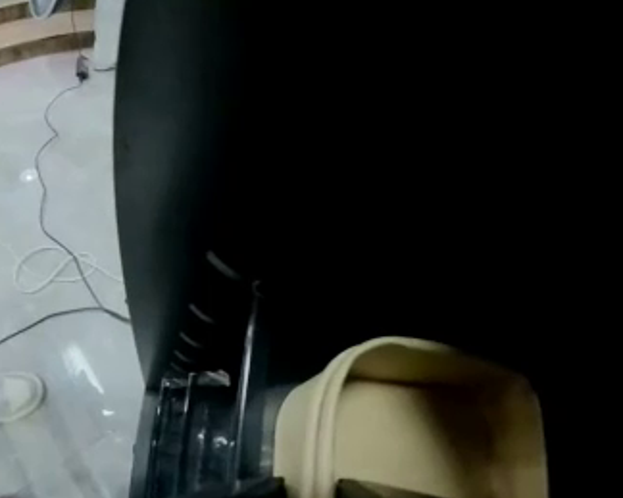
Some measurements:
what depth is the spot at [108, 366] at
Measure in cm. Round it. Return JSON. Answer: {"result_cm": 58}
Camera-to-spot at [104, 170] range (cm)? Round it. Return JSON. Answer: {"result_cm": 87}
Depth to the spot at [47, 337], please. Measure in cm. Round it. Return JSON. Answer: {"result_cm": 54}
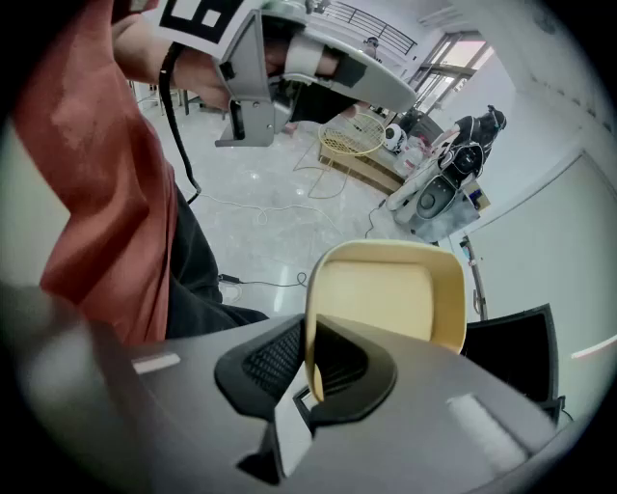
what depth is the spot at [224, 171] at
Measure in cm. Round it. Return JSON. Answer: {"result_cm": 109}
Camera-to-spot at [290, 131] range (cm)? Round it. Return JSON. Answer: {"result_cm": 169}
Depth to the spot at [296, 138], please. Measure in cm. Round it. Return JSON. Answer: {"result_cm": 165}
